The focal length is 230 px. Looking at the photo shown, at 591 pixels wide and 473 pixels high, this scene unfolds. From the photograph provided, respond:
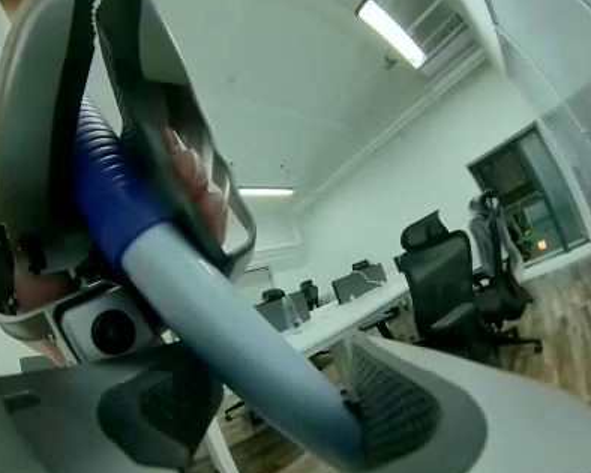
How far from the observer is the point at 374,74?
304.6 centimetres

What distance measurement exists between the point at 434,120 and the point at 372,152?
4.167 feet

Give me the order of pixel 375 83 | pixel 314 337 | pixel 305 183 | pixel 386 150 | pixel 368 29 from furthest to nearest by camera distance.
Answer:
1. pixel 305 183
2. pixel 386 150
3. pixel 375 83
4. pixel 368 29
5. pixel 314 337

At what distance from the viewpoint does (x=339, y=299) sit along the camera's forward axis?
2254 mm

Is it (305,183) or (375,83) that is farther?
(305,183)

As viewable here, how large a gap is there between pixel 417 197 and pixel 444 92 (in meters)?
1.812

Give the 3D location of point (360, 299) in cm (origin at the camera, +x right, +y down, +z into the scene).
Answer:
(65.3, 63.0, 220.1)

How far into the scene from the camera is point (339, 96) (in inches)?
133.07

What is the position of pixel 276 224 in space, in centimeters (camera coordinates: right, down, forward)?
(-47.4, -30.3, 574.6)

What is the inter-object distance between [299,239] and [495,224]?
491.1 cm

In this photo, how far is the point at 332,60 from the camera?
275.4 cm

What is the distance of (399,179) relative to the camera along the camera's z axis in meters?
3.876

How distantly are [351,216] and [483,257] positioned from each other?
9.434ft

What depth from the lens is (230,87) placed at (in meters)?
2.732

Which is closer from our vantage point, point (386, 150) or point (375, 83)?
point (375, 83)

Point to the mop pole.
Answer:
[237, 337]

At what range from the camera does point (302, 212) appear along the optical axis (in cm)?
593.0

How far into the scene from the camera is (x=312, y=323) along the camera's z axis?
1756mm
